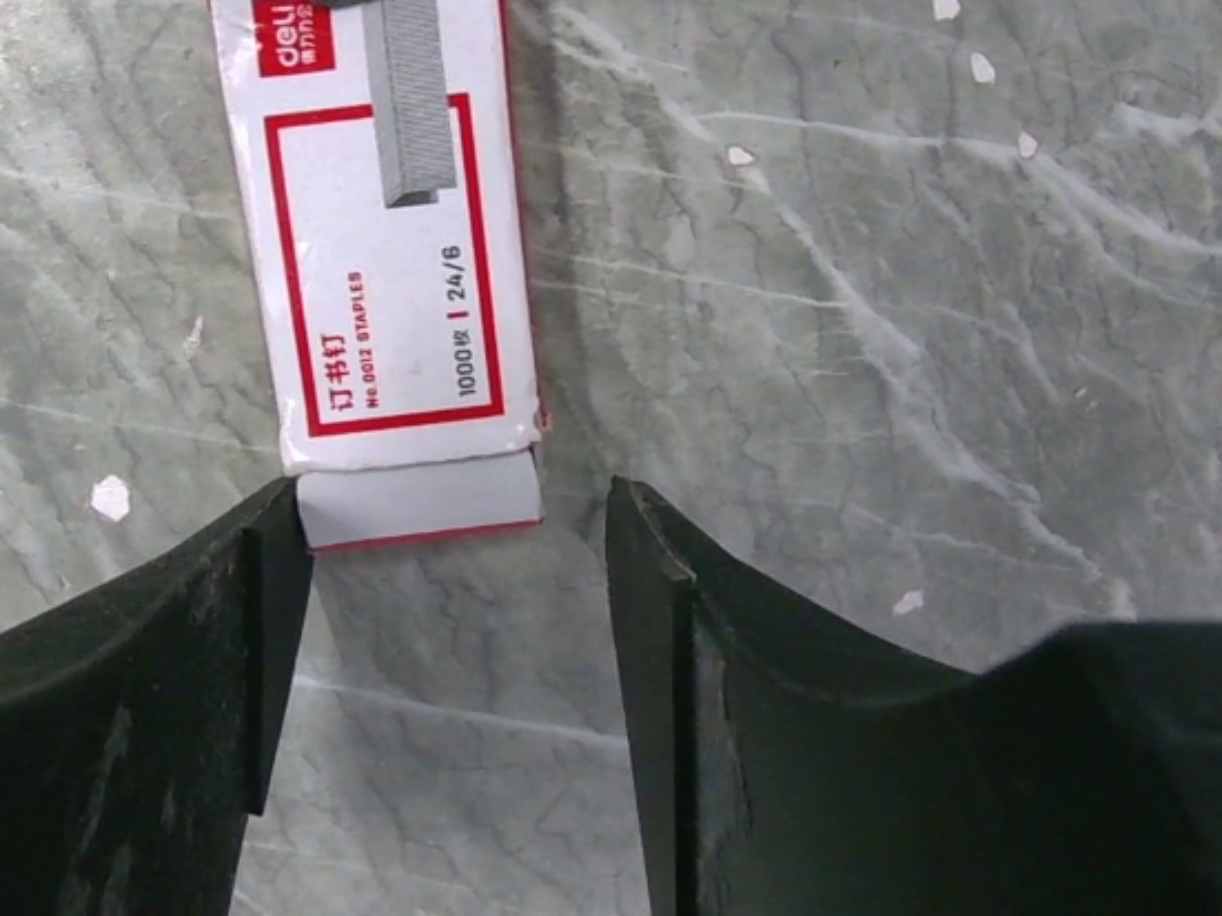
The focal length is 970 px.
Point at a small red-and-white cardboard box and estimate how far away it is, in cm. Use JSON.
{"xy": [395, 285], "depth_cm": 12.9}
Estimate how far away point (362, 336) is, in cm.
13.1
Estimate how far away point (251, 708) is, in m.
0.112
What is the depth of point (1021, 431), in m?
0.152
